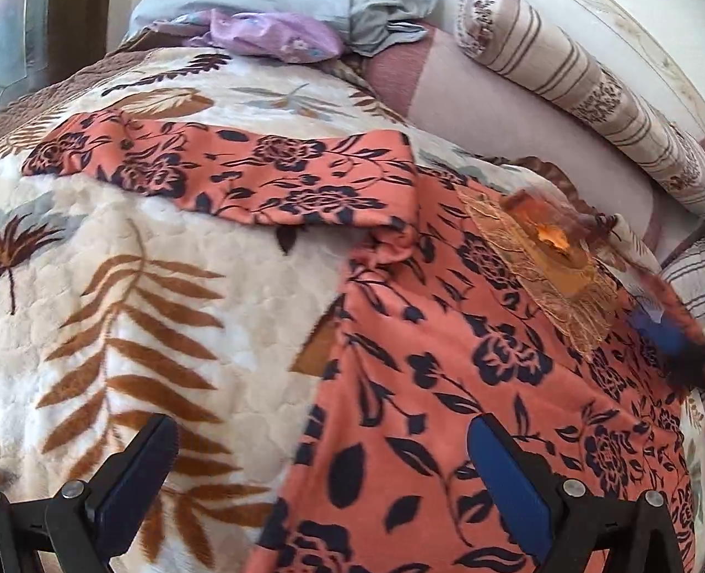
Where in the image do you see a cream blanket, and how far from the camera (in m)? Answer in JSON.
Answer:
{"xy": [102, 281], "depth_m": 0.155}

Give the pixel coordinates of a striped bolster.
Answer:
(582,93)

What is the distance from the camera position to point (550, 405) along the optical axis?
21.2 cm

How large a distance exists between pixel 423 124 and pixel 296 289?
1.679ft

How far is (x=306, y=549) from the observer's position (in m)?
0.11

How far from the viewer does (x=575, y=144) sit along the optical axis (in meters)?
0.54

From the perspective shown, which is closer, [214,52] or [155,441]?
[155,441]

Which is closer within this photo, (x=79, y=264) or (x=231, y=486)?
(x=231, y=486)

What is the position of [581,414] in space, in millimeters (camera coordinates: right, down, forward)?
(189, 97, 215)

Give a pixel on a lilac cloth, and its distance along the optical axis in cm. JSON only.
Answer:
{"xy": [268, 33], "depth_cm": 43.3}

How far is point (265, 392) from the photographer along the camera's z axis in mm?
160

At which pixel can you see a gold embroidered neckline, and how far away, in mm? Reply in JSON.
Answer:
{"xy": [538, 266], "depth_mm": 349}

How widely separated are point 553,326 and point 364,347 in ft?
0.71

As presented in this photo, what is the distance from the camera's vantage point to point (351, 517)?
126 mm

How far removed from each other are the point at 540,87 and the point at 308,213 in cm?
56.5

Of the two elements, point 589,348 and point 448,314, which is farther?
point 589,348

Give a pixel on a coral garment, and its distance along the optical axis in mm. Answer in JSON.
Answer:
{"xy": [439, 397], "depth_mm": 187}

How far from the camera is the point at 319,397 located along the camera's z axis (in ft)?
0.54

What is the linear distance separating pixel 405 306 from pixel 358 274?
0.04 meters

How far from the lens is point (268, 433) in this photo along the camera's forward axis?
146 millimetres

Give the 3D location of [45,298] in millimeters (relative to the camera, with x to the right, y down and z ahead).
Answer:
(-178, 2, 137)

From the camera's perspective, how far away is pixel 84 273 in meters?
0.16
